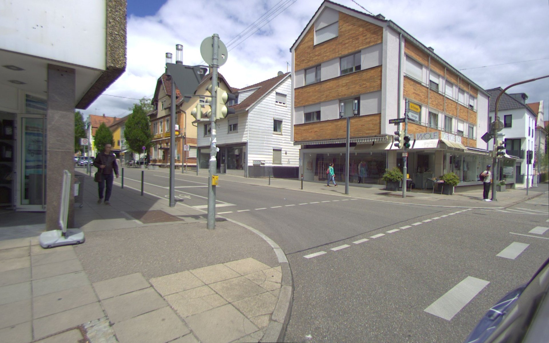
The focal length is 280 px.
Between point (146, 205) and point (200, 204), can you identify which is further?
point (200, 204)

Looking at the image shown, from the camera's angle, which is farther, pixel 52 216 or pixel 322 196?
pixel 322 196

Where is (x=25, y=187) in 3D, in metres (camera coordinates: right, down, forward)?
(-5.89, 0.44, 6.82)

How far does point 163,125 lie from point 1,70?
1485 inches

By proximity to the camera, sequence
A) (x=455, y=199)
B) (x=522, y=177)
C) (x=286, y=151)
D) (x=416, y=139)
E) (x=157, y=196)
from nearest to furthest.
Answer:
(x=157, y=196) → (x=455, y=199) → (x=416, y=139) → (x=286, y=151) → (x=522, y=177)

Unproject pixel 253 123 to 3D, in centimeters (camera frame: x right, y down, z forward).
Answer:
(-158, -395, 2570)

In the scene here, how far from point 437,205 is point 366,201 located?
268 cm

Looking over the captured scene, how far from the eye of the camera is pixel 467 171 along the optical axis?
71.1 feet

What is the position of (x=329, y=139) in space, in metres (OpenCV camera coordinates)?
(4.15, -2.00, 20.13)

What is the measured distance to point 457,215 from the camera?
8.85 meters

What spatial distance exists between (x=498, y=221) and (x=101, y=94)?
11.1m

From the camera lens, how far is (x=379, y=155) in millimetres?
27148

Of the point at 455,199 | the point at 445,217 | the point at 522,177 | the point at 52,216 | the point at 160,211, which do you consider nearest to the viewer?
the point at 52,216

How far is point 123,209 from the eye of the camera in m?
7.61

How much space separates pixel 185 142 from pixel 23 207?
103 feet

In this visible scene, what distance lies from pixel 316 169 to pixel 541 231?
56.9 feet

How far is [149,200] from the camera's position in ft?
31.2

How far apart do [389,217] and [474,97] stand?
1107 inches

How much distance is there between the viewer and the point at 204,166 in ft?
109

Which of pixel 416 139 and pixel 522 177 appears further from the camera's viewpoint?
pixel 522 177

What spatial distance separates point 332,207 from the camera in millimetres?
9705

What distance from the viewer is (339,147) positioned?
66.9ft

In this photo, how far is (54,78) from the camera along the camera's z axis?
16.2 ft
